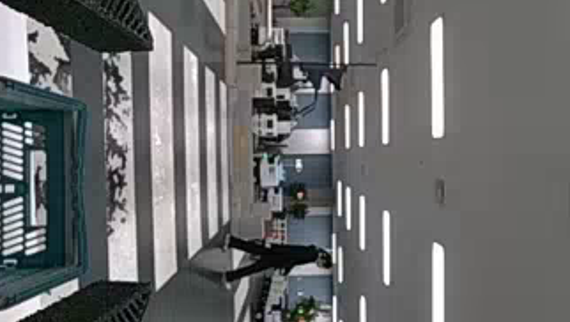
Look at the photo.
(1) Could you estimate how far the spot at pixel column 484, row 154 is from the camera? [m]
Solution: ~3.13 meters
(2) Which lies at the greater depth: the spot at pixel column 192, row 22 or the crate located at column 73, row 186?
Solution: the spot at pixel column 192, row 22
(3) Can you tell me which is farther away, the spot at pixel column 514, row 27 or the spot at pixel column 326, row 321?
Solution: the spot at pixel column 326, row 321
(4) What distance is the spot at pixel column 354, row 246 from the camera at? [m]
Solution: ~9.55 meters
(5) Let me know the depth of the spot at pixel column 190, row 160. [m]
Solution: ~4.19 meters
